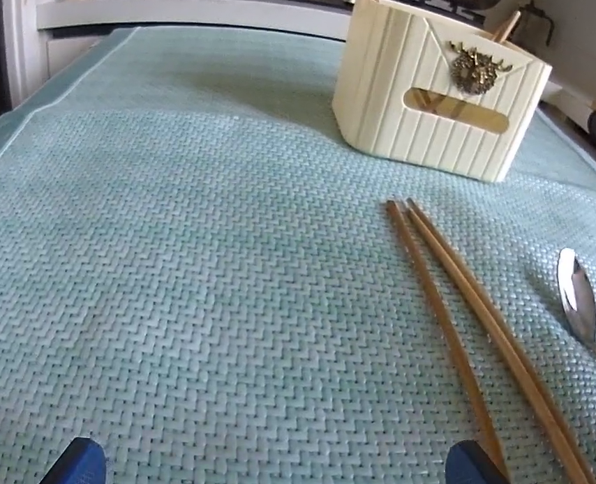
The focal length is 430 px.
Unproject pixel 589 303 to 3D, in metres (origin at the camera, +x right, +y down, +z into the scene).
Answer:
(0.191, 0.031, 0.234)

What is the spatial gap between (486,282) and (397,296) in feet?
0.225

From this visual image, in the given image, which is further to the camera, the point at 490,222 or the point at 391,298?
the point at 490,222

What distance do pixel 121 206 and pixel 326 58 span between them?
0.462m

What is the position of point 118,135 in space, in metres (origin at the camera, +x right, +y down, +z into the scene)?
(-0.137, -0.088, 0.311)

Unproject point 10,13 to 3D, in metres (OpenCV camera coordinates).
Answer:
(-0.465, -0.418, 0.536)

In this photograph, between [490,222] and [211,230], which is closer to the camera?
[211,230]

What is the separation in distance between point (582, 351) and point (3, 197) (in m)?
0.375

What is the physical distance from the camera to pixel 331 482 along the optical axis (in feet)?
0.443

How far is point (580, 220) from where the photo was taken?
0.369 metres

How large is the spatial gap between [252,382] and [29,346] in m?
0.099

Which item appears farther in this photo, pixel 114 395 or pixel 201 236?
pixel 201 236

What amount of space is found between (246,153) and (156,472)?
241mm

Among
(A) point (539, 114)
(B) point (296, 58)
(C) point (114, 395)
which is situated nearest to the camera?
(C) point (114, 395)

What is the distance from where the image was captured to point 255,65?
51.3 centimetres

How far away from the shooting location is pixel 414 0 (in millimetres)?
912

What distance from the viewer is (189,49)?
0.546m

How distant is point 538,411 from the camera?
0.170m

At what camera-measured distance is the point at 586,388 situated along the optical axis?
0.188m

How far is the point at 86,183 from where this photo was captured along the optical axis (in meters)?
0.256

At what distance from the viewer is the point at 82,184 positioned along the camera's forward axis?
256 mm

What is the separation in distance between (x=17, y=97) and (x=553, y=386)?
850mm

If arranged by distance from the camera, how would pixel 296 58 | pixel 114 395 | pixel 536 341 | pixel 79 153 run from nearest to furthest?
pixel 114 395 → pixel 536 341 → pixel 79 153 → pixel 296 58
